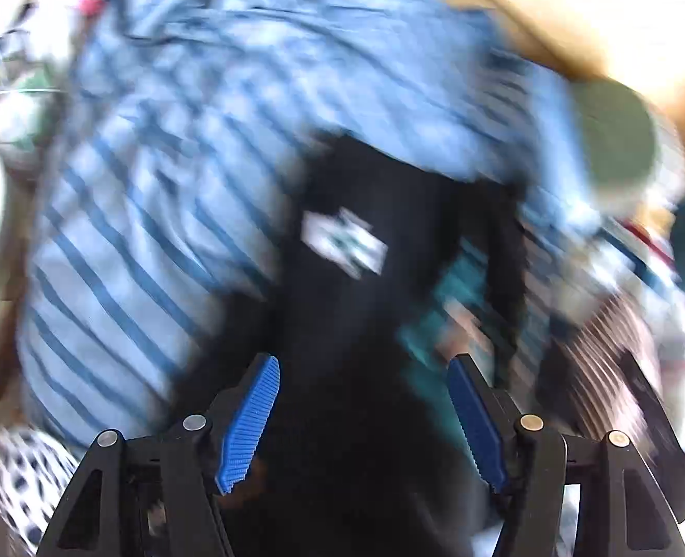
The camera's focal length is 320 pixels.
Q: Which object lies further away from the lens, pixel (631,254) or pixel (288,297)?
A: pixel (631,254)
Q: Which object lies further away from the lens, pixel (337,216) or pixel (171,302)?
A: pixel (337,216)
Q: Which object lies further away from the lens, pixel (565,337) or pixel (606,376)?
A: pixel (565,337)
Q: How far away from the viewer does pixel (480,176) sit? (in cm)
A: 42.8
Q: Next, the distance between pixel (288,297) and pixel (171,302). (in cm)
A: 10.9
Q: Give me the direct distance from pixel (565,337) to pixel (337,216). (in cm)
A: 41.2
